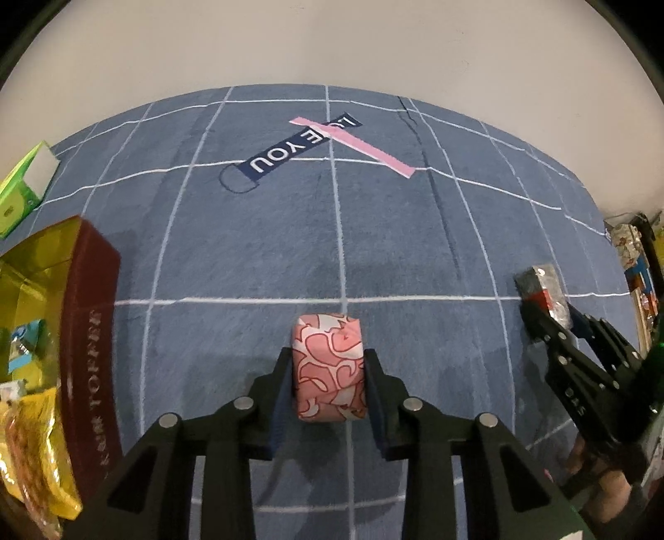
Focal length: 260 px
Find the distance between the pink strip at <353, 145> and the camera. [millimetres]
Approximately 213 millimeters.
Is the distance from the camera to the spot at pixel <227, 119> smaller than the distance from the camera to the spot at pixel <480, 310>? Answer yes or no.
No.
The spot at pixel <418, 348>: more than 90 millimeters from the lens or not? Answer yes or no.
Yes.
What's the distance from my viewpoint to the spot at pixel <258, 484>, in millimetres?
Approximately 106 millimeters.
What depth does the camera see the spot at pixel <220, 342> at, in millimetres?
Approximately 135 millimeters.
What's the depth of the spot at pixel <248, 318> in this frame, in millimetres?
Approximately 143 millimeters.
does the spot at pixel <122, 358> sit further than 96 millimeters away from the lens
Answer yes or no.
Yes.
